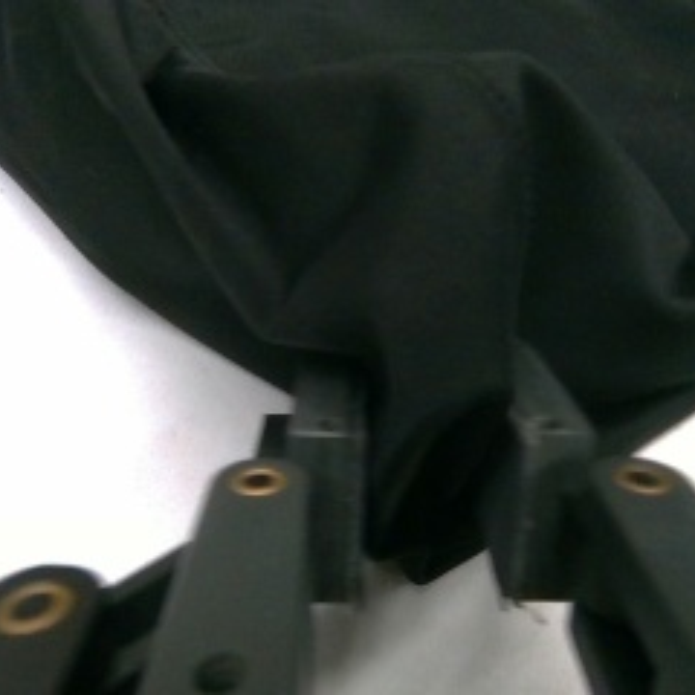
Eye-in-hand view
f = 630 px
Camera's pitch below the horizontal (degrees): 59
